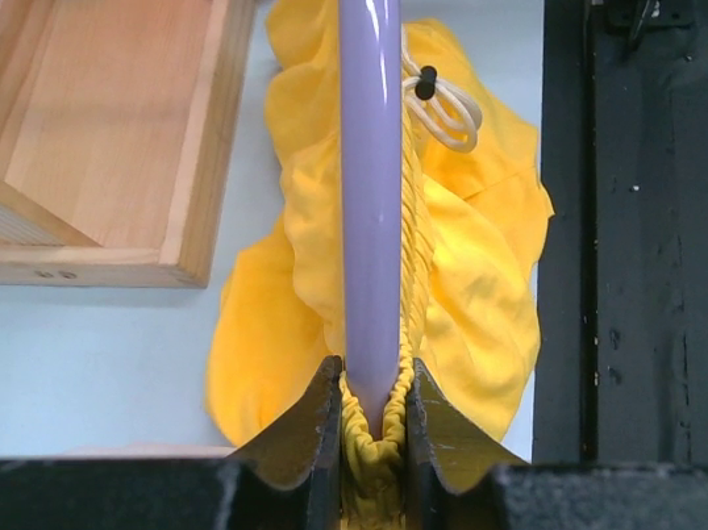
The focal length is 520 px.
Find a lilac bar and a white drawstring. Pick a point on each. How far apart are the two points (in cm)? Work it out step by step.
Lilac bar: pixel (369, 15), depth ≈ 10.5 cm
White drawstring: pixel (465, 130), depth ≈ 25.7 cm
Gap across the image ≈ 5.3 cm
Depth gap = 25.7 - 10.5 = 15.2 cm
Distance = √(gap across the image² + depth gap²) = √(5.3² + 15.2²) = 16.1 cm
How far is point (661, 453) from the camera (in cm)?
34.5
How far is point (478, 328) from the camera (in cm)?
22.3
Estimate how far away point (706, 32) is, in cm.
43.4
